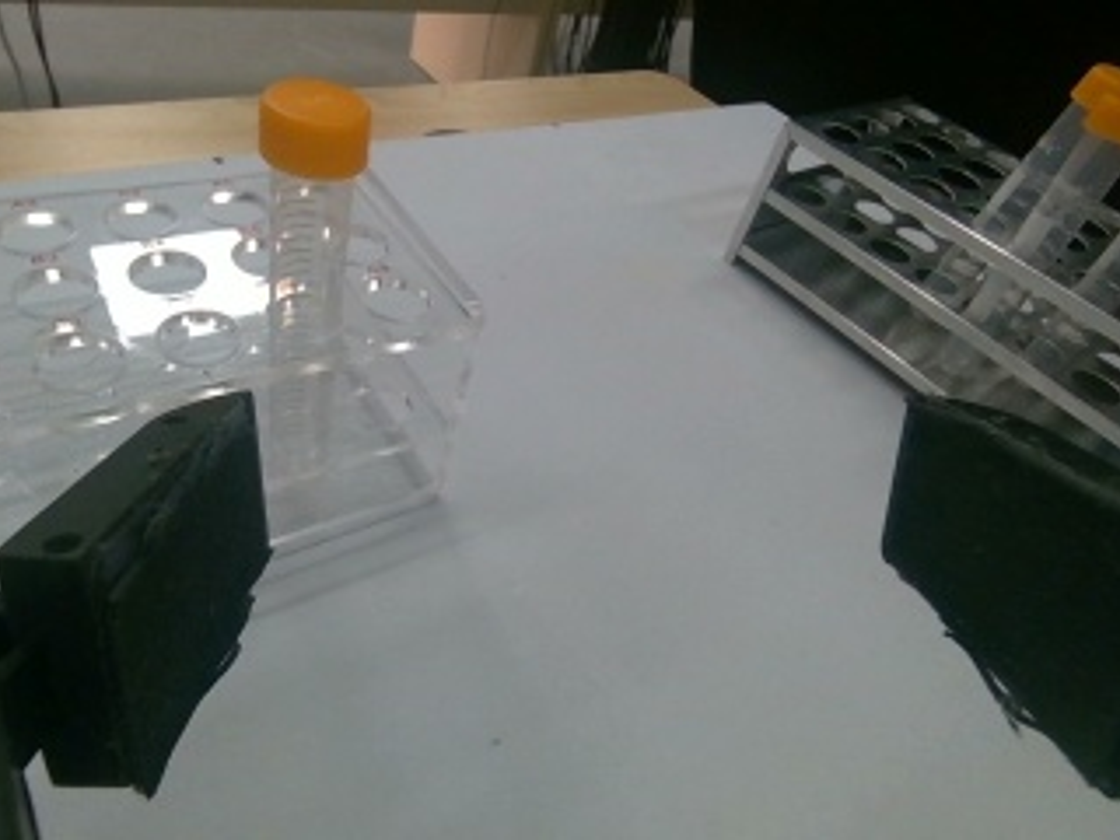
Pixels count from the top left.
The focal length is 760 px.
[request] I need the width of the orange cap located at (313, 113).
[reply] About 0.8 in.
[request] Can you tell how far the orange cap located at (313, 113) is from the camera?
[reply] About 5.4 in.
